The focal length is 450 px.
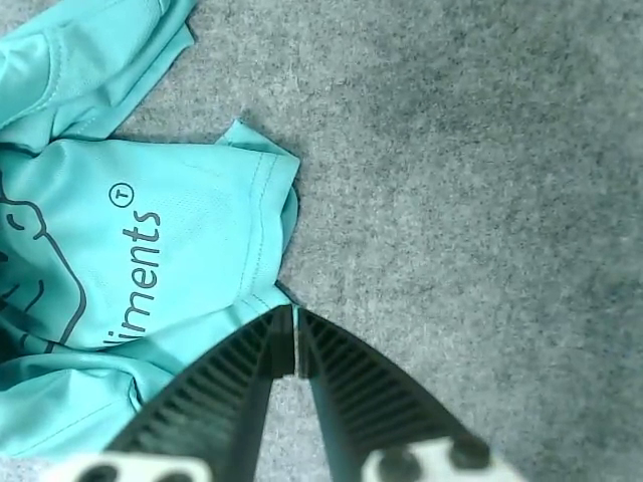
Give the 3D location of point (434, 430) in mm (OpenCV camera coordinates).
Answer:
(20, 34, 81)

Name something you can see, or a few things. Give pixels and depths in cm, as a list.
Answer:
- teal shirt (151, 241): 21.7 cm

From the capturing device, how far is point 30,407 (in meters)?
0.206

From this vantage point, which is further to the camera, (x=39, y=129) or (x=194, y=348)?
(x=194, y=348)

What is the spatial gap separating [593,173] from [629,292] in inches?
2.50

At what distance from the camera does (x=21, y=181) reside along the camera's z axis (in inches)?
8.21

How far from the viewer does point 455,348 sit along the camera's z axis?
0.776 feet

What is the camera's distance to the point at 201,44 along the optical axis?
0.690 feet

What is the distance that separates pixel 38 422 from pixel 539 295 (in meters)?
0.245

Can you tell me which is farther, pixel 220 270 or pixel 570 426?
pixel 570 426

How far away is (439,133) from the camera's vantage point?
0.212 m

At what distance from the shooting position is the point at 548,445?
0.246m

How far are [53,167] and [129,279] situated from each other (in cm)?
6.2

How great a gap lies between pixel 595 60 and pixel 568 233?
0.258 feet

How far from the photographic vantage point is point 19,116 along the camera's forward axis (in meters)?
0.188

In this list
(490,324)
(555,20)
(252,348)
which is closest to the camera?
(252,348)

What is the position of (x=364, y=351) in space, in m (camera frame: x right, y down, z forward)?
(0.011, 0.026, 0.108)

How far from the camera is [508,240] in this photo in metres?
0.222
